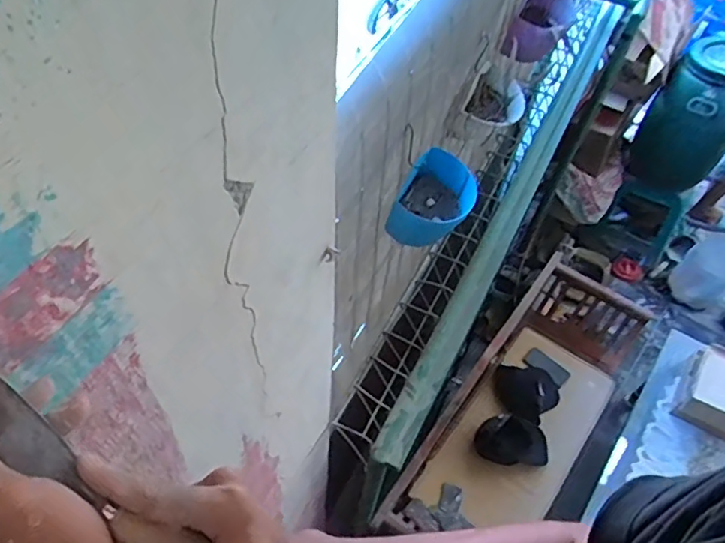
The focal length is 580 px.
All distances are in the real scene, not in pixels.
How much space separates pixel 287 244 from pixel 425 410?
31.05 inches

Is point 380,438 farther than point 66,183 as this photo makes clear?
Yes

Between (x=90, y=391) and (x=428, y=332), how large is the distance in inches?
43.58

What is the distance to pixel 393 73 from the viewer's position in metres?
0.921

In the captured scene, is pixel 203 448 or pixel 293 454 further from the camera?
pixel 293 454

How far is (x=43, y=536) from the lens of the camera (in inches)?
10.82

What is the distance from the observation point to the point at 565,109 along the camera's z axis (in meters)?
2.223

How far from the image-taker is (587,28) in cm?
243.7

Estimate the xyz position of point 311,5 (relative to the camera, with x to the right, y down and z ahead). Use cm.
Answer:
(-4.0, -20.4, 45.5)

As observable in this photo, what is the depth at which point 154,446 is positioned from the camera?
21.99 inches

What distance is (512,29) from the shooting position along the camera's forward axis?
1511 millimetres

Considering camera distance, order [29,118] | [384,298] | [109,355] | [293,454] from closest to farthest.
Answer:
[29,118]
[109,355]
[293,454]
[384,298]

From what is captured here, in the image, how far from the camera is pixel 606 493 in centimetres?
217.0

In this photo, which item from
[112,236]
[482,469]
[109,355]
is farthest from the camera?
[482,469]

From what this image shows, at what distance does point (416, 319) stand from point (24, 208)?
122.4 cm

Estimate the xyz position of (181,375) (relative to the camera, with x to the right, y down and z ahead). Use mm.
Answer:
(-173, 100, 545)

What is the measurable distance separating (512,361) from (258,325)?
1.826m

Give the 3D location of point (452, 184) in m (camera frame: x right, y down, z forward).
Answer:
(0.177, -0.172, 1.178)

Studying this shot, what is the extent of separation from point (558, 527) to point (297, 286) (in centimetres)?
38.3

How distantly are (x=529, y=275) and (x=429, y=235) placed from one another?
1.773m

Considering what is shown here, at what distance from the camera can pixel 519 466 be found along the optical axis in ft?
6.879

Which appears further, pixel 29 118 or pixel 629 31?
pixel 629 31

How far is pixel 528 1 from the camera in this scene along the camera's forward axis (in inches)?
63.01
